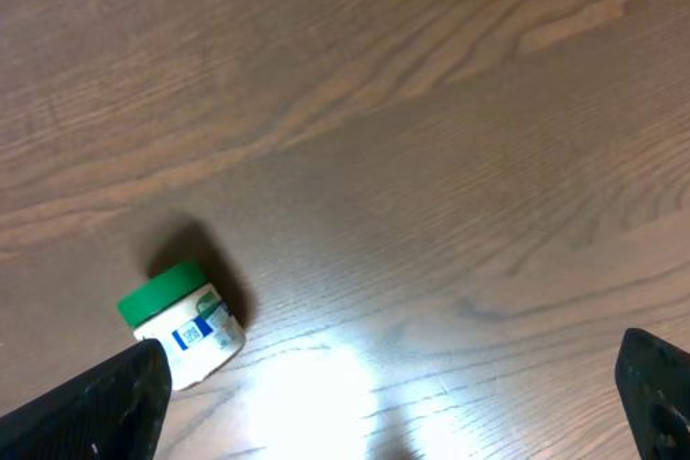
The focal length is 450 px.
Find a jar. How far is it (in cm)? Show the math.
Pixel: (176, 313)
Edge pixels: (152, 280), (214, 369)
Apparent size = √((214 − 152)² + (369 − 280)²) = 108 px
True size ≈ 8.1 cm
Distance from the camera = focal length × true size / apparent size = 450 × 8.1 / 108 = 33.8 cm
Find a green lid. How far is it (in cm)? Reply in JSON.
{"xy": [183, 279], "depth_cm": 34.1}
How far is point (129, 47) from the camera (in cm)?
37.5
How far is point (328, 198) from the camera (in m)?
0.390
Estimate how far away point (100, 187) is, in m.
0.382
